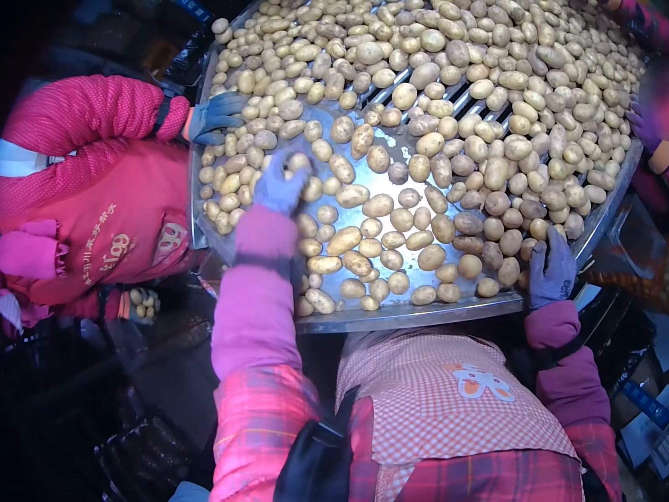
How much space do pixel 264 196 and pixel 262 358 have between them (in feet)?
0.740

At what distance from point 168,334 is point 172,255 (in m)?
1.602

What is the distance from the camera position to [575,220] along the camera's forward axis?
0.987ft

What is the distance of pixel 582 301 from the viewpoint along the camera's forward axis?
59.3cm

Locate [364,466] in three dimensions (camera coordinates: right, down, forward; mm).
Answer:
(15, 148, 131)

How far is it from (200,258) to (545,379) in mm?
819

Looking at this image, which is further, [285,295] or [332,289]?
[332,289]

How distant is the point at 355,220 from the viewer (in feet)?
1.531

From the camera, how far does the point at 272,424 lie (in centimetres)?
18.2

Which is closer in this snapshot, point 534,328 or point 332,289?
point 534,328

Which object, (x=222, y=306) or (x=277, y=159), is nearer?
(x=222, y=306)

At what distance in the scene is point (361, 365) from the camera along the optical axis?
44.4 cm

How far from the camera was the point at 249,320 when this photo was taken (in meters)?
0.282

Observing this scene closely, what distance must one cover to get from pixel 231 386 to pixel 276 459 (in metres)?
0.095

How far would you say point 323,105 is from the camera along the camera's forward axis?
0.451 metres

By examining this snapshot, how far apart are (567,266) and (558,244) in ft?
0.127

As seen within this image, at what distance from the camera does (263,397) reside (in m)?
0.207

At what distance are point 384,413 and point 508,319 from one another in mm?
664

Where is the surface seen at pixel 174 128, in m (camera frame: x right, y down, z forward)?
(-0.351, -0.262, 0.427)

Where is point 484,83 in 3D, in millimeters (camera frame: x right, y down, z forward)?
(251, -308, 328)

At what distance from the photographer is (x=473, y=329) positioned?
0.604 metres
